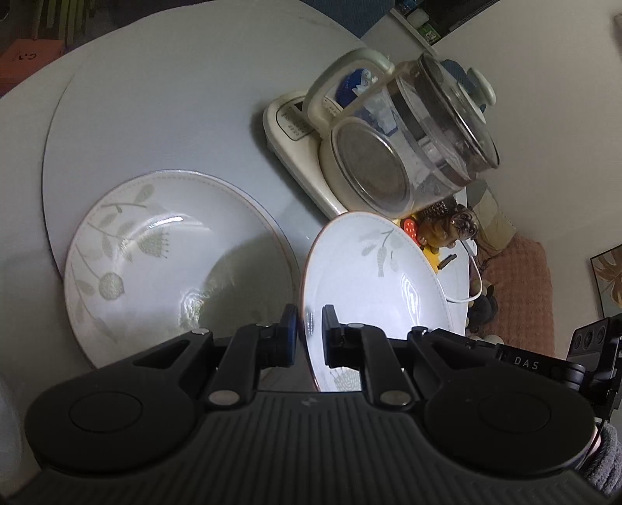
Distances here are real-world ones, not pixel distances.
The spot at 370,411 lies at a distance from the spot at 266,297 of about 8.1 inches.
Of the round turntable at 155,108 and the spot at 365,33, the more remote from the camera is the spot at 365,33.
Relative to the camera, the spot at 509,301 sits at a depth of 57.2 inches.
